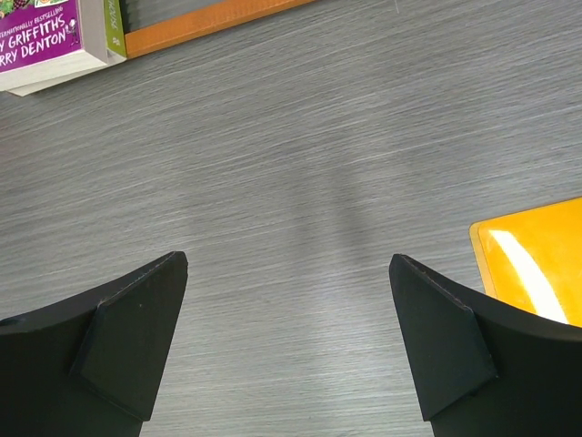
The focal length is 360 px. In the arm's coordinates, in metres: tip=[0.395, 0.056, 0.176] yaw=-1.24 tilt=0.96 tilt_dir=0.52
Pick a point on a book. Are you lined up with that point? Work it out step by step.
Book: at (55, 41)
Spot straight below the gripper: (338, 251)
Offset right in the picture ≈ -0.214 m
Offset up in the picture ≈ 0.168 m
Picture right, in the arm's axes = (cos(yaw), sin(yaw)) = (cos(-1.24), sin(-1.24)) = (0.325, -0.946)
Picture up, in the arm's axes = (-sin(yaw), cos(yaw)) = (0.946, 0.325)
Move = offset right × picture right + offset up × picture up = -0.214 × (0.325, -0.946) + 0.168 × (0.946, 0.325) = (0.089, 0.257) m
Goal = tip + move = (0.395, 0.056) + (0.089, 0.257) = (0.484, 0.313) m
Length of the move = √(0.089² + 0.257²) = 0.272 m
Lined up (within 0.02 m)? 0.272 ≥ 0.02, so no
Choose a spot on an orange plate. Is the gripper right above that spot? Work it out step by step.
Orange plate: at (528, 250)
Spot straight below the gripper: (338, 251)
Offset right in the picture ≈ 0.142 m
Offset up in the picture ≈ 0.002 m
Picture right, in the arm's axes = (cos(yaw), sin(yaw)) = (cos(-1.24), sin(-1.24)) = (0.325, -0.946)
Picture up, in the arm's axes = (-sin(yaw), cos(yaw)) = (0.946, 0.325)
Move = offset right × picture right + offset up × picture up = 0.142 × (0.325, -0.946) + 0.002 × (0.946, 0.325) = (0.048, -0.134) m
Goal = tip + move = (0.395, 0.056) + (0.048, -0.134) = (0.443, -0.078) m
Length of the move = √(0.048² + (-0.134)²) = 0.142 m
Lined up (within 0.02 m)? 0.142 ≥ 0.02, so no
